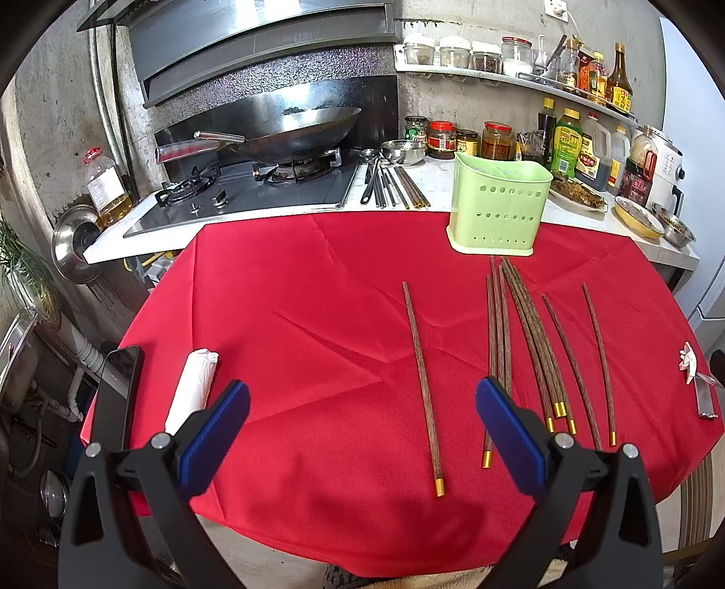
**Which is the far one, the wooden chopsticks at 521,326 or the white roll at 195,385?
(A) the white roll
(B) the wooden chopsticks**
B

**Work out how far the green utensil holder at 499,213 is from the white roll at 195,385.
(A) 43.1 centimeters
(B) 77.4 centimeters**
A

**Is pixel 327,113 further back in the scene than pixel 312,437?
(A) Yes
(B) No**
A

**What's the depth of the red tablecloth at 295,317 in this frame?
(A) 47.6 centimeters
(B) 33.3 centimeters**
B

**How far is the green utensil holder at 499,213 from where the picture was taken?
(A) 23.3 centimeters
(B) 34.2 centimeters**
B

